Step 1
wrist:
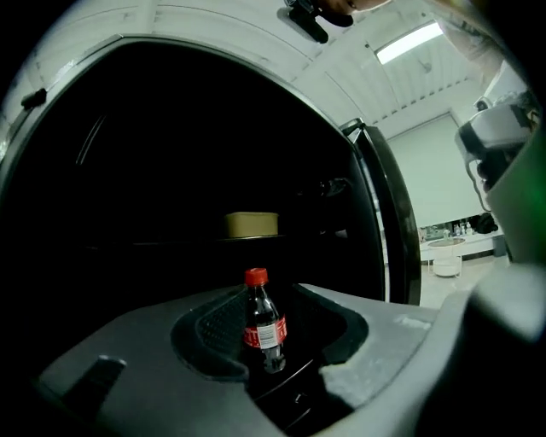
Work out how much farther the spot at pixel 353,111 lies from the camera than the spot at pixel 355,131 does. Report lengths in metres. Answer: The spot at pixel 353,111 sits 1.515 meters further back.
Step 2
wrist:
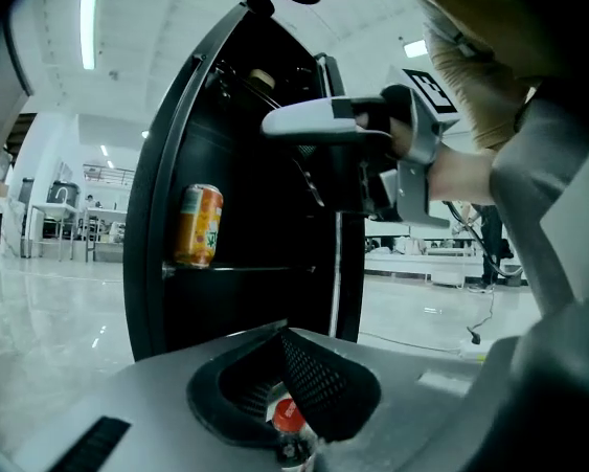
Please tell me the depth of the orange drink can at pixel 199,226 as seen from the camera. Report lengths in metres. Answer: Roughly 0.178 meters from the viewpoint.
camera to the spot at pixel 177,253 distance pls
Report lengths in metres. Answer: Looks like 0.169 meters.
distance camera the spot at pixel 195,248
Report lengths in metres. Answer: Around 0.174 meters.
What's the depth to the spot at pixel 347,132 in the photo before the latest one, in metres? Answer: 0.223 meters or so.
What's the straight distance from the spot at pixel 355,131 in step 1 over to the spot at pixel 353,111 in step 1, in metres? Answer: Close to 2.708 meters.
